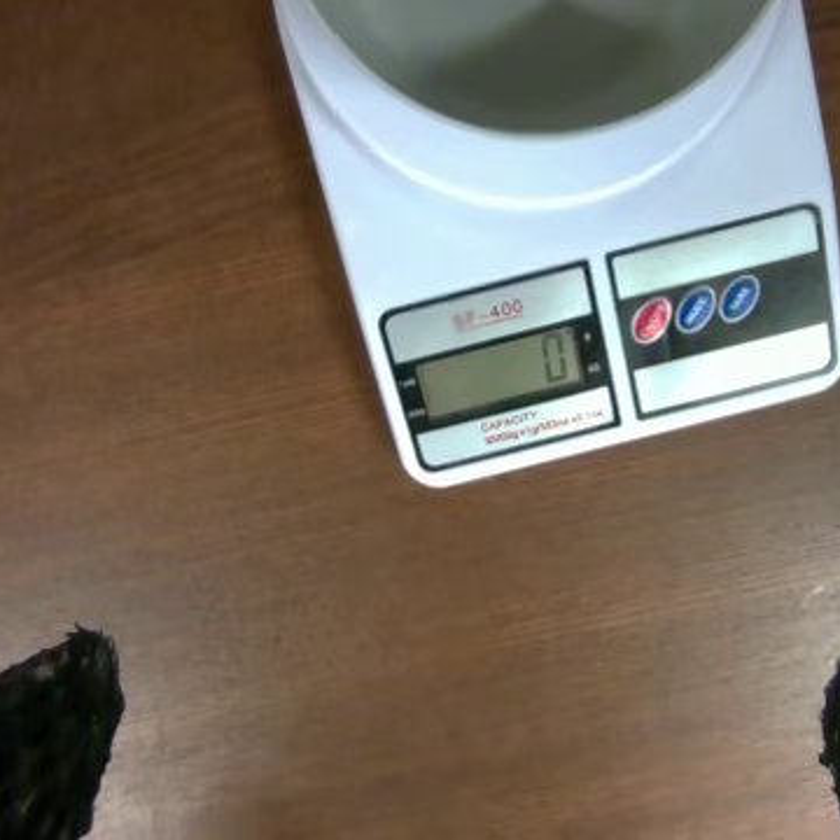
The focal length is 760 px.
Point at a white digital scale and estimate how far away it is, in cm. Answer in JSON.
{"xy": [575, 290], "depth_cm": 23.9}
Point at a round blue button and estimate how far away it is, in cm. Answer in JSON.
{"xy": [743, 292], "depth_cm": 24.2}
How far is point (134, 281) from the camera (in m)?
0.26
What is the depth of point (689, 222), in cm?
23.5
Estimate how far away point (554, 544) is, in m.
0.28
